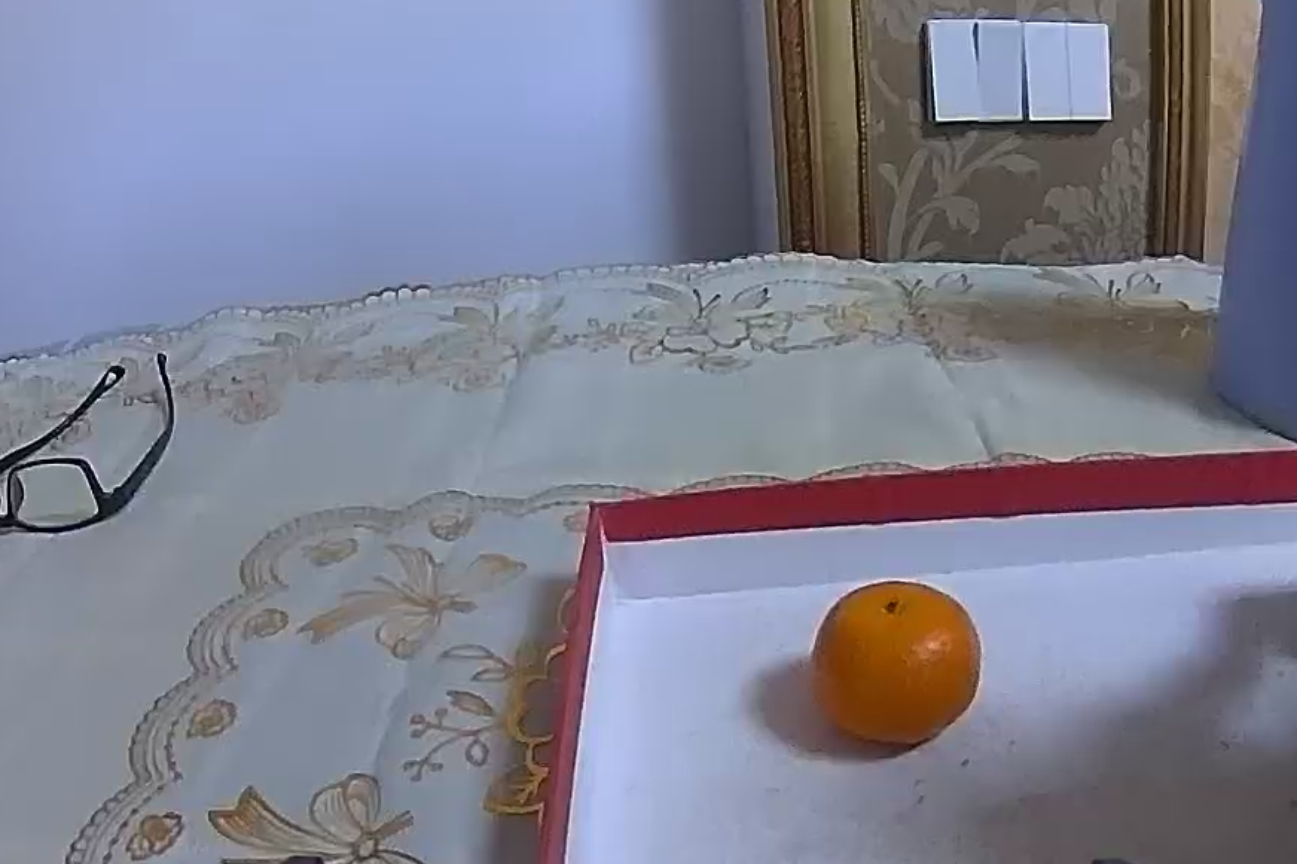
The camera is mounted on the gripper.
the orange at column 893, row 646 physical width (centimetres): 4.3
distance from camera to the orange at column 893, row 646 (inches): 10.8
